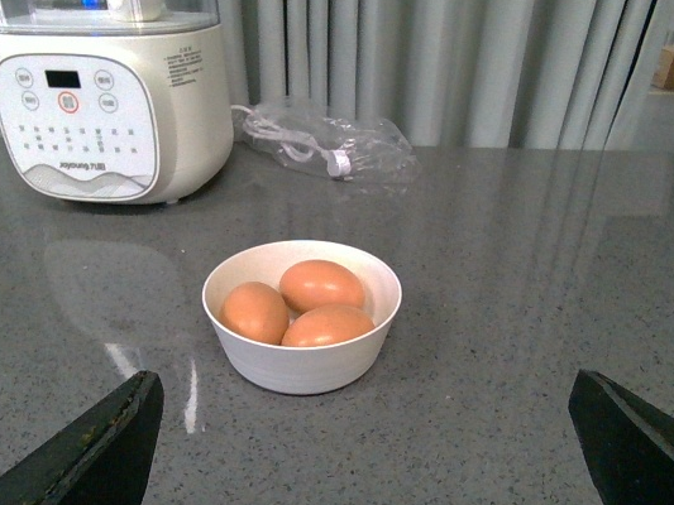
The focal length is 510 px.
Work out how far point 495,243 is from point 560,109. Use centimeters. Answer in JSON.
=> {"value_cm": 34.8}
Need the camera-distance difference: point 641,34 minus point 369,462. Use centimeters. Answer in JSON.
=> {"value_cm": 41.0}
I want the depth gap: how far behind point 171,1 is point 560,109 in centimeters? Answer in JSON.
=> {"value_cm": 21.0}
What's the camera's distance to point 501,163 in centimeters? Answer in JSON.
=> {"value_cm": 65.9}
In terms of distance to the camera, which is greater: point 495,243 or point 612,196? Answer in JSON.
=> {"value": "point 612,196"}
